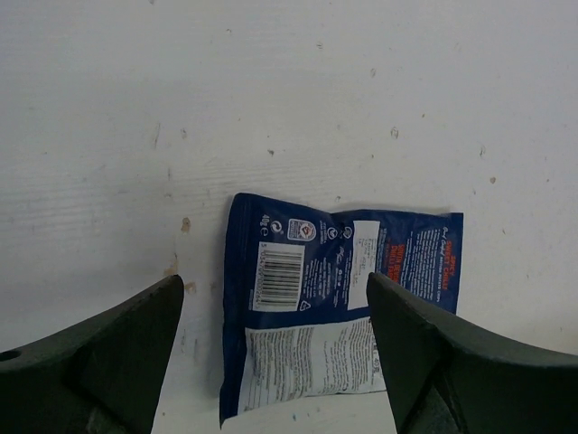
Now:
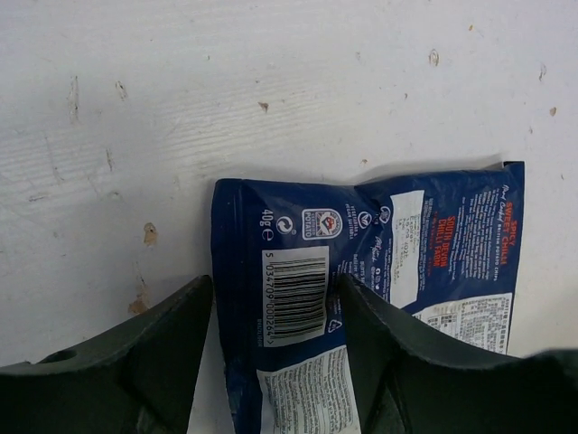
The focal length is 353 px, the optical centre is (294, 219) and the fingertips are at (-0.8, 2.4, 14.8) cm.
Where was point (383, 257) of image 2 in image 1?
[344, 262]
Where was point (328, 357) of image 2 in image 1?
[298, 332]
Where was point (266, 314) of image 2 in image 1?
[257, 286]
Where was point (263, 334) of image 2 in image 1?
[253, 301]
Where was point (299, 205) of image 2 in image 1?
[287, 215]
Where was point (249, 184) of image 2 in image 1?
[256, 197]
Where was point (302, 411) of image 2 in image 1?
[274, 367]
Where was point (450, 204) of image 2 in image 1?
[400, 235]
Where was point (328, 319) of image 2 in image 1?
[300, 300]
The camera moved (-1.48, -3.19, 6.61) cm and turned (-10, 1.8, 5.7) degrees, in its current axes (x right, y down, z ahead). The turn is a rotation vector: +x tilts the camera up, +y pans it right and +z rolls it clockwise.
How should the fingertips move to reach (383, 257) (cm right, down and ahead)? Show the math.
In image 1: (344, 262)
Lens distortion: small
Corrected for the turn = (344, 262) rotated by (10, -1.8, -5.7) degrees = (333, 196)
Shift in y = 196 - 257 = -61 px
Pixels from centre = 196 - 219 = -23 px
Depth = (focal length * move down - pixels from centre * move ahead) / shift = (353 * (-3.19) - (-23) * 6.61) / (-61) = (-1126.07 - (-152.03)) / (-61) = -974.04 / (-61) = 16.0 cm
Right of the camera = (x - centre x) * depth / focal length = (383 - 294) * 16.0 / 353 = 4.0 cm
Down from the camera = (y - centre y) * depth / focal length = (257 - 219) * 16.0 / 353 = 1.7 cm
From the fingertips = (right, down, depth) - fingertips = (4.0, 1.7, 16.0) - (-0.8, 2.4, 14.8) = (4.8, -0.7, 1.2) cm
Would the fingertips close on that exact spot? maybe
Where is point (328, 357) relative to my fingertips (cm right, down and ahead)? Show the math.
In image 1: (298, 332)
Lens distortion: small
Corrected for the turn = (298, 332) rotated by (10, -1.8, -5.7) degrees = (295, 267)
Shift in y = 267 - 357 = -90 px
Pixels from centre = 267 - 219 = 48 px
Depth = (focal length * move down - pixels from centre * move ahead) / shift = (353 * (-3.19) - 48 * 6.61) / (-90) = (-1126.07 - 317.28) / (-90) = -1443.35 / (-90) = 16.0 cm
Right of the camera = (x - centre x) * depth / focal length = (328 - 294) * 16.0 / 353 = 1.5 cm
Down from the camera = (y - centre y) * depth / focal length = (357 - 219) * 16.0 / 353 = 6.3 cm
From the fingertips = (right, down, depth) - fingertips = (1.5, 6.3, 16.0) - (-0.8, 2.4, 14.8) = (2.3, 3.9, 1.2) cm
Would the fingertips close on that exact spot? no
